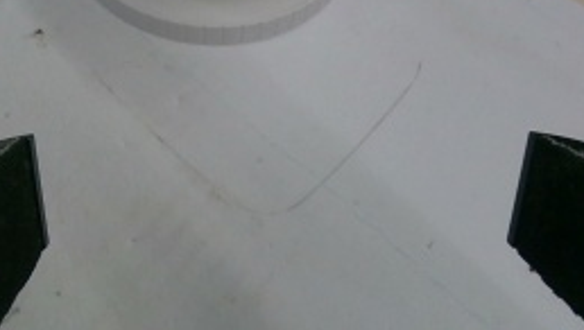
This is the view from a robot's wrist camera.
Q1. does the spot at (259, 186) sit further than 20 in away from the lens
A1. Nope.

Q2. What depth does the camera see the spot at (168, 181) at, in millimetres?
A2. The depth is 226 mm.

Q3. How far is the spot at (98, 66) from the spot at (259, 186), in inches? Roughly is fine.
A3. Estimated: 4 in.

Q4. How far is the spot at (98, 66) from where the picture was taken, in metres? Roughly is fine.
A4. It's roughly 0.24 m from the lens.

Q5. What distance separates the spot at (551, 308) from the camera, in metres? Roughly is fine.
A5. 0.23 m, roughly.

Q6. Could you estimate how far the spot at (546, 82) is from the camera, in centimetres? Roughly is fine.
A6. Roughly 29 cm from the viewpoint.

